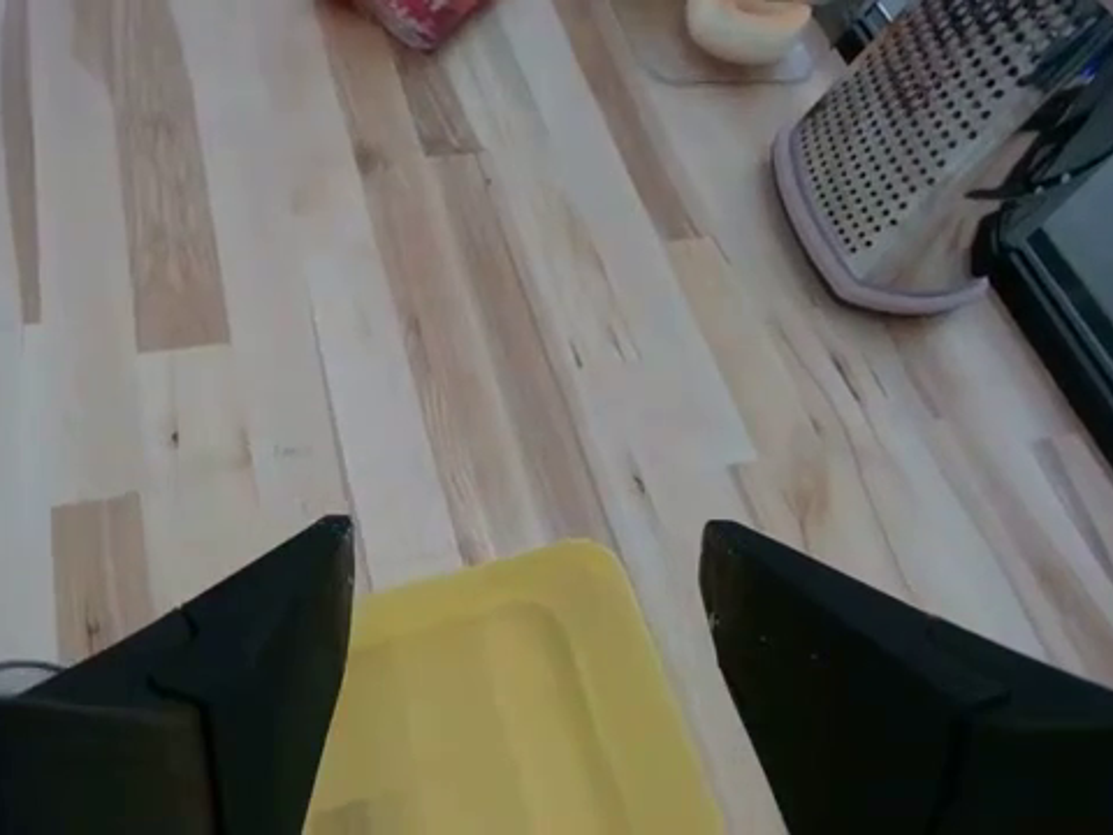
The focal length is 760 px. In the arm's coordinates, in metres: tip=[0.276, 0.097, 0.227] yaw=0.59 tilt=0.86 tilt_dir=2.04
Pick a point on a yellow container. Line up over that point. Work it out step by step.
Yellow container: pixel (508, 731)
Where the gripper would land: (401, 730)
Gap right in the image ≈ 0.047 m
Gap up in the image ≈ 0.001 m
Image right, in the arm's axes = (cos(yaw), sin(yaw)) = (cos(0.59), sin(0.59)) = (0.831, 0.556)
Image up, in the arm's axes = (-sin(yaw), cos(yaw)) = (-0.556, 0.831)
Move = gap right * image right + gap up * image up = 0.047 * (0.831, 0.556) + 0.001 * (-0.556, 0.831) = (0.039, 0.027) m
Goal = tip + move = (0.276, 0.097) + (0.039, 0.027) = (0.315, 0.124) m
Length of the move = sqrt(0.039^2 + 0.027^2) = 0.047 m
Lined up before moving (within 0.02 m)? 0.047 >= 0.02, so no
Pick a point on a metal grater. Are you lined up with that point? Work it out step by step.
Metal grater: pixel (884, 158)
Where the gripper would land: (401, 730)
Gap right in the image ≈ 0.253 m
Gap up in the image ≈ 0.295 m
Image right, in the arm's axes = (cos(yaw), sin(yaw)) = (cos(0.59), sin(0.59)) = (0.831, 0.556)
Image up, in the arm's axes = (-sin(yaw), cos(yaw)) = (-0.556, 0.831)
Move = gap right * image right + gap up * image up = 0.253 * (0.831, 0.556) + 0.295 * (-0.556, 0.831) = (0.046, 0.386) m
Goal = tip + move = (0.276, 0.097) + (0.046, 0.386) = (0.322, 0.483) m
Length of the move = sqrt(0.046^2 + 0.386^2) = 0.389 m
Lined up (within 0.02 m)? 0.389 >= 0.02, so no
